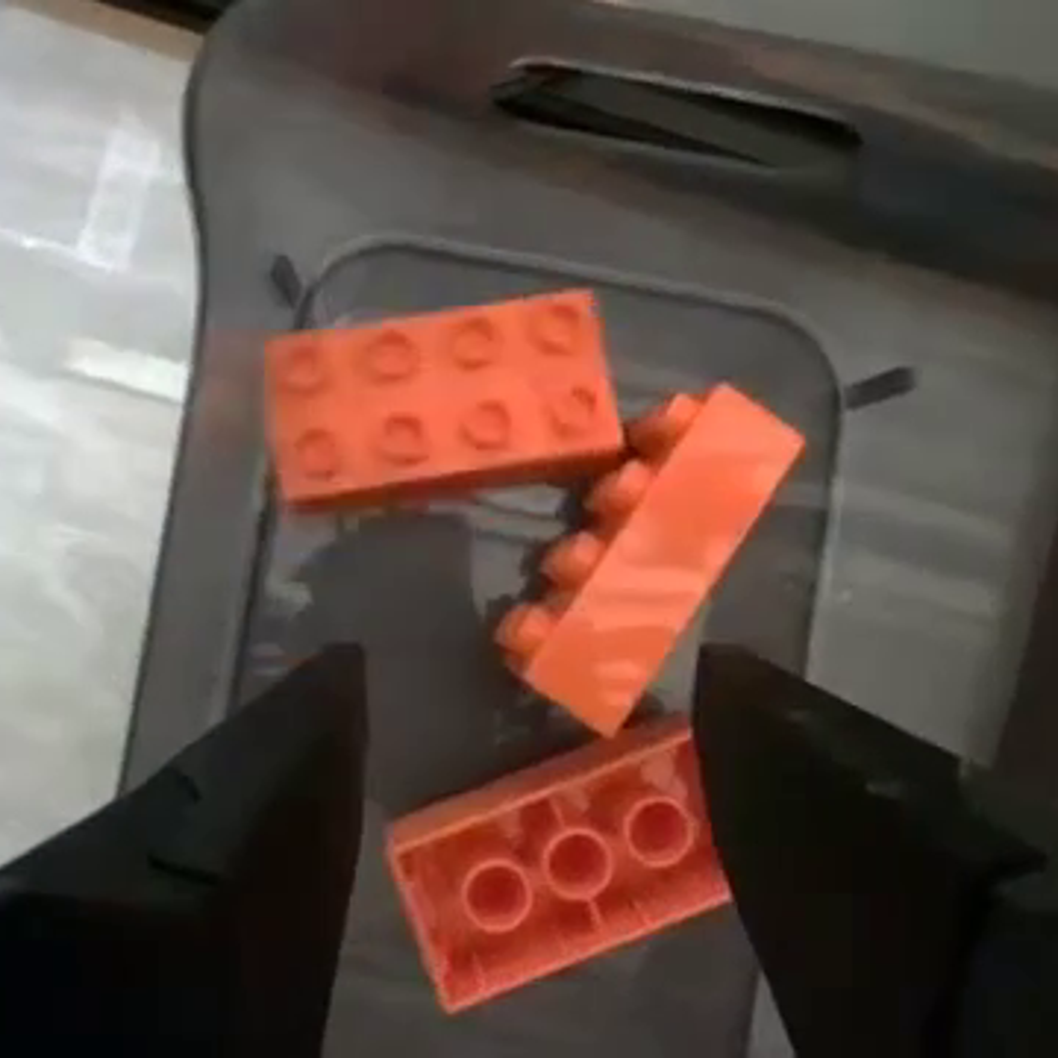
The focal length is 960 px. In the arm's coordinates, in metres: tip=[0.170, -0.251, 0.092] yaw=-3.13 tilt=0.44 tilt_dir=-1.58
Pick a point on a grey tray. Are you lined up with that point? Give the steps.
Grey tray: at (224, 442)
Spot straight below the gripper: (472, 651)
Offset right in the picture ≈ -0.052 m
Offset up in the picture ≈ 0.045 m
Picture right, in the arm's axes = (cos(yaw), sin(yaw)) = (cos(-3.13), sin(-3.13)) = (-1.000, -0.012)
Picture up, in the arm's axes = (-sin(yaw), cos(yaw)) = (0.012, -1.000)
Move = offset right * picture right + offset up * picture up = -0.052 * (-1.000, -0.012) + 0.045 * (0.012, -1.000) = (0.053, -0.044) m
New position = tip + move = (0.170, -0.251) + (0.053, -0.044) = (0.223, -0.295) m
Length of the move = sqrt(0.053^2 + (-0.044)^2) = 0.069 m
Lined up (within 0.02 m)? 0.069 >= 0.02, so no
